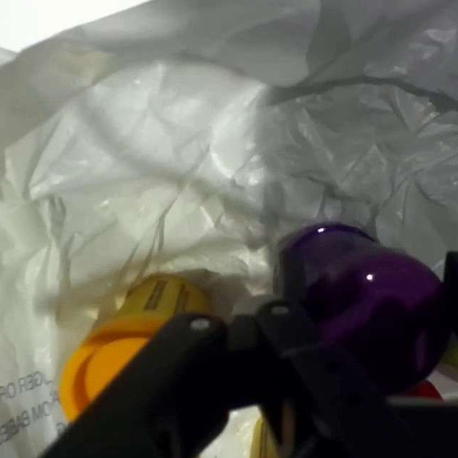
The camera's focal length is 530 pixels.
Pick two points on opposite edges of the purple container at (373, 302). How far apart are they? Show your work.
Actual span ≈ 6.3 cm
Opposite edges: (297, 233), (438, 358)
Span in pixels = √((438 − 297)² + (358 − 233)²) = 188 px
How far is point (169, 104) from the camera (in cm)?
17.9
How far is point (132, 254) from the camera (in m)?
0.198
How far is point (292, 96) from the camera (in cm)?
18.8
